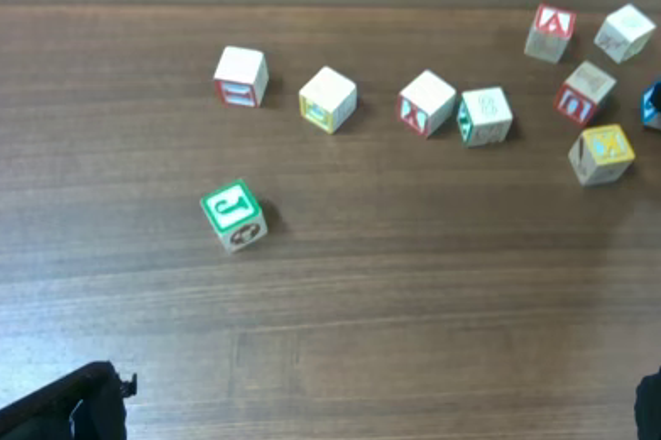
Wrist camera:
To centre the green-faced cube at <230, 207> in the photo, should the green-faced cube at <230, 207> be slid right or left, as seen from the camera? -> right
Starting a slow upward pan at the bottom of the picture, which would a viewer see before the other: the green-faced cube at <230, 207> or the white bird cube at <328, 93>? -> the green-faced cube
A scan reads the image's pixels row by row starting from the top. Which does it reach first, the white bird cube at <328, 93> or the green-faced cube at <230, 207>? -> the white bird cube
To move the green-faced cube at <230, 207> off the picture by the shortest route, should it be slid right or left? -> left
